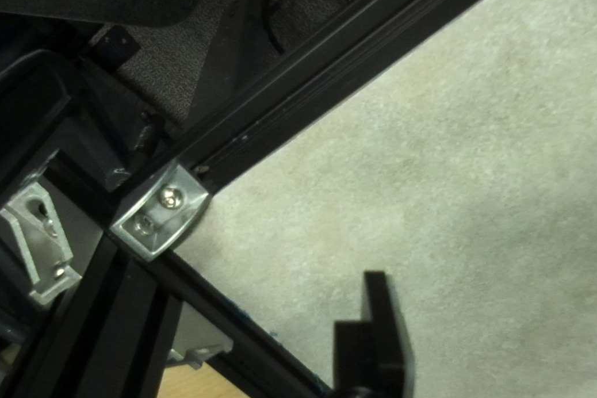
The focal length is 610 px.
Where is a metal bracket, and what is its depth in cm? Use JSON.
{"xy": [160, 213], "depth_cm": 22.7}
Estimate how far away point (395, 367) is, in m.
0.111
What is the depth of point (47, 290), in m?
0.199
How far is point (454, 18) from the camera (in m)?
0.193
